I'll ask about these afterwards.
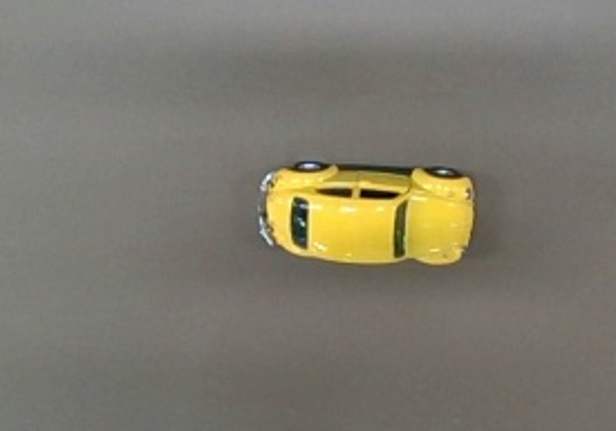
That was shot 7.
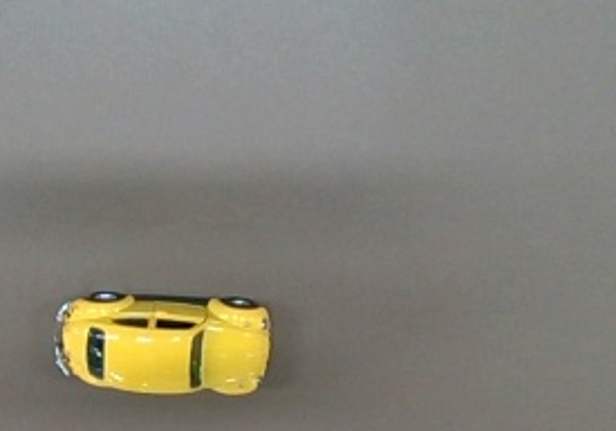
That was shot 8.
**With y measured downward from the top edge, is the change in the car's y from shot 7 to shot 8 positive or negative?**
Positive

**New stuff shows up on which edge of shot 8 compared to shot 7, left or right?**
Right

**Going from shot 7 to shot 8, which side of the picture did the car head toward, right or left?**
Left

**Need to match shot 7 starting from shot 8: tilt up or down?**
Down

